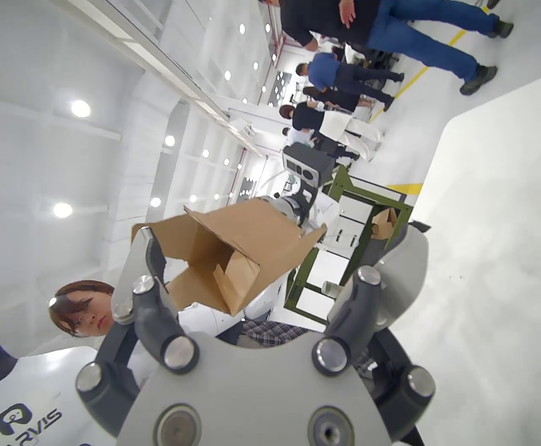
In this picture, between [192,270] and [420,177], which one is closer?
[192,270]

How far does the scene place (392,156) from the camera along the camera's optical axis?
1.97 meters

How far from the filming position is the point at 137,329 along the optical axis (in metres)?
0.06

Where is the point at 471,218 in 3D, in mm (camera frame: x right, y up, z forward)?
(366, -5, 327)

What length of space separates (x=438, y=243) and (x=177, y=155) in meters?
4.84

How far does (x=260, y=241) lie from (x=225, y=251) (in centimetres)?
7.0

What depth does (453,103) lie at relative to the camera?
1.24 m

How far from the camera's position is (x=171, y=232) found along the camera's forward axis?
0.671ft

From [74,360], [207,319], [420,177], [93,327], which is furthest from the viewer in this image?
[420,177]

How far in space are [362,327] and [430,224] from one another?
49.6 centimetres

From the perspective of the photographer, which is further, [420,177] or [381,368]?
[420,177]

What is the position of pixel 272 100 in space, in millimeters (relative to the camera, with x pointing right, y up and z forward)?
(243, 3285, 5671)

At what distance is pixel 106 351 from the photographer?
0.208 ft

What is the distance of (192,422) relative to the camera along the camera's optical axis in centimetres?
4.5

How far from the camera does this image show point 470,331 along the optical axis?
0.27 m

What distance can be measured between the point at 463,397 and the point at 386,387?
35.5 centimetres

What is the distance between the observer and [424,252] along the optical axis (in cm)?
7.7

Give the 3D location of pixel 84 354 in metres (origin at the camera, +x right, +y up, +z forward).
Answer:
(-0.288, -0.225, 0.301)

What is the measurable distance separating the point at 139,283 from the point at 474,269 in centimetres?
44.6

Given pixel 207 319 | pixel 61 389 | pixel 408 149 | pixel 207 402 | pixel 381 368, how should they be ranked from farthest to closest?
pixel 408 149, pixel 207 319, pixel 61 389, pixel 381 368, pixel 207 402

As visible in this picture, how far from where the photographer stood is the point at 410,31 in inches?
39.89

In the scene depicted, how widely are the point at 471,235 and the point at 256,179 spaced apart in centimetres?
653.6

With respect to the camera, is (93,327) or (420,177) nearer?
(93,327)
